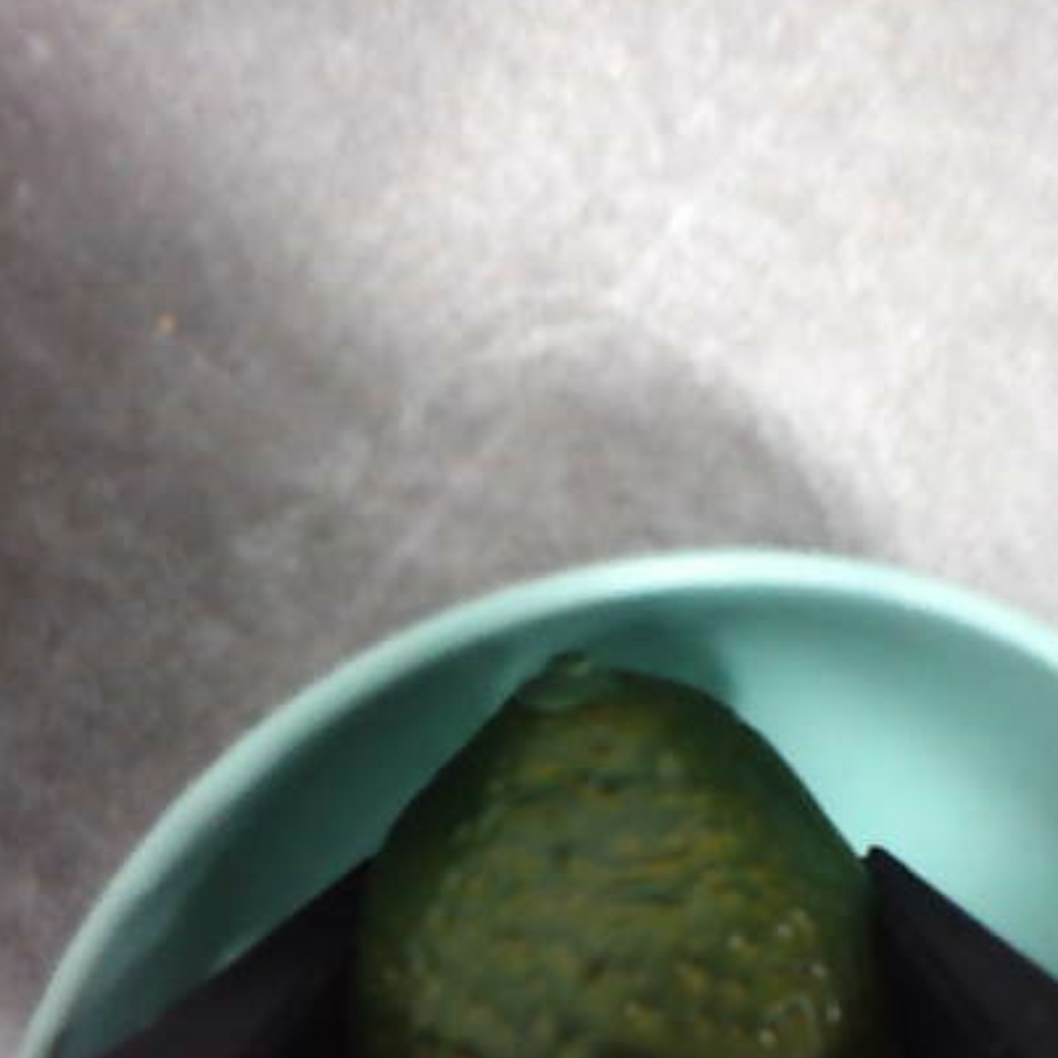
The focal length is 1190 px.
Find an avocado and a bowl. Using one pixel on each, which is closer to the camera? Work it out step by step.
Avocado: pixel (618, 993), depth ~ 8.1 cm
Bowl: pixel (964, 737), depth ~ 13.6 cm
Comparison: 8.1 < 13.6
Closer to the camera: avocado
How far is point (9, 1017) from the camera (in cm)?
14.6
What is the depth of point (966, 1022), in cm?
8.9
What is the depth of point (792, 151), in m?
0.159
